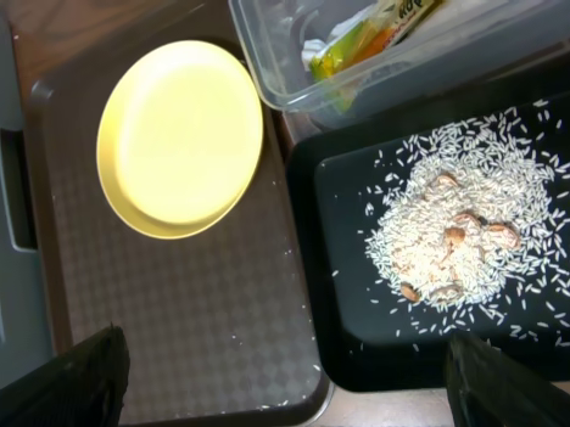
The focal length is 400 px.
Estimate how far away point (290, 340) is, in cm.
33.1
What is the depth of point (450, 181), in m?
0.29
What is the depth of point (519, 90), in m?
0.27
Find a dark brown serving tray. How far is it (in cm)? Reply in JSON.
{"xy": [202, 293], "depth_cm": 36.6}
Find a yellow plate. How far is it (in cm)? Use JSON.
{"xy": [180, 129], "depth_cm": 38.3}
